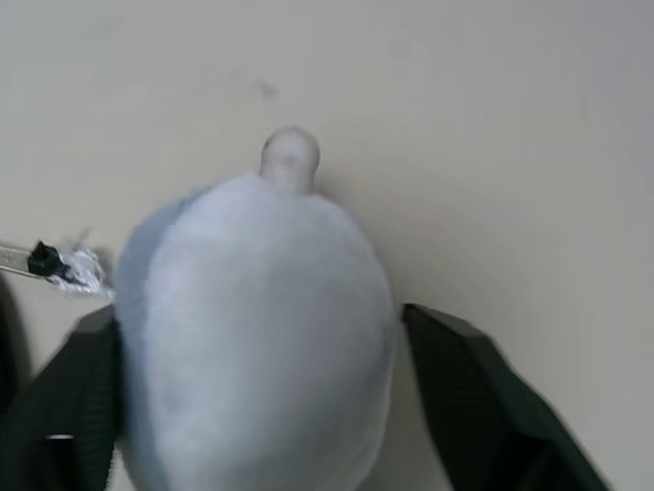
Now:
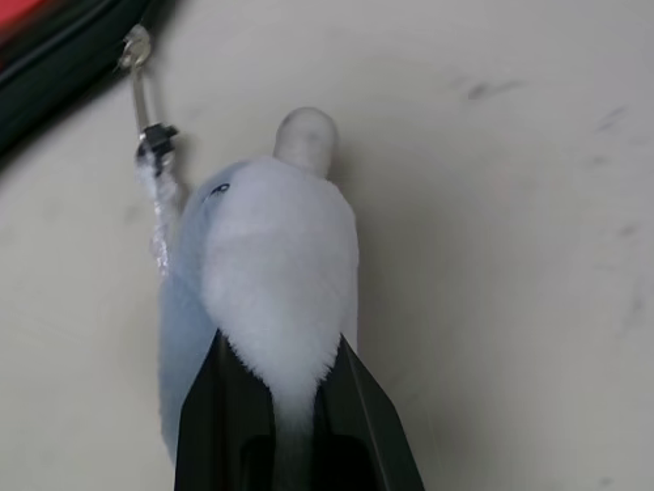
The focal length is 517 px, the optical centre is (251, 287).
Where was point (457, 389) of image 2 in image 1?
out of view
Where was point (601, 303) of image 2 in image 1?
out of view
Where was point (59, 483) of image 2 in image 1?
out of view
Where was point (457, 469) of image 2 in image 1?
out of view
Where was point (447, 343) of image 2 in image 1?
out of view
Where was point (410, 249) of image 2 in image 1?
out of view
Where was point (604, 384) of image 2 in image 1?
out of view
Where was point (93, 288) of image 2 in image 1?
out of view
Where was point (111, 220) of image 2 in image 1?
out of view
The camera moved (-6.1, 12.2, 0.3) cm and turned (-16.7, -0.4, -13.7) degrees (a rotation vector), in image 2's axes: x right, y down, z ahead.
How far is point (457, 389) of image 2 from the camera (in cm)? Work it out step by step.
Match in image 1: out of view, so can't triangulate
Depth by eye: about 19.7 cm
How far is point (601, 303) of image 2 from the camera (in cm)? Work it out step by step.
Match in image 1: out of view, so can't triangulate
Depth by eye: about 19.6 cm
